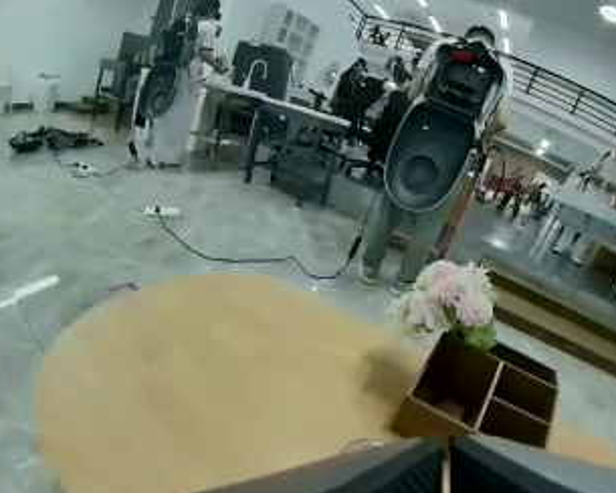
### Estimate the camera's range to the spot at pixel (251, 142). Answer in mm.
roughly 2955 mm

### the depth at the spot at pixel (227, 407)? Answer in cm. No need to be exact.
roughly 36 cm

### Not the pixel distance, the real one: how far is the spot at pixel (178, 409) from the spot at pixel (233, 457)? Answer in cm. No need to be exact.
roughly 9 cm

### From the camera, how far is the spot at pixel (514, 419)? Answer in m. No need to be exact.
roughly 0.28 m

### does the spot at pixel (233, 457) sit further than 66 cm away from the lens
no

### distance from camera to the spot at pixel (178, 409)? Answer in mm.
roughly 347 mm

